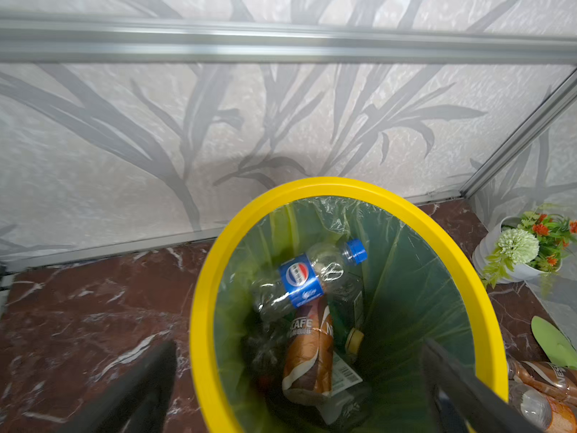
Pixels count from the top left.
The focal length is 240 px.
**What's the depth of the blue-labelled bottle near 313,274 in this frame in centimeters?**
roughly 29.9 cm

**How far left/right must the TCP travel to sit in line with the blue-labelled bottle near 313,274 in centimeters?**
2.1 cm right

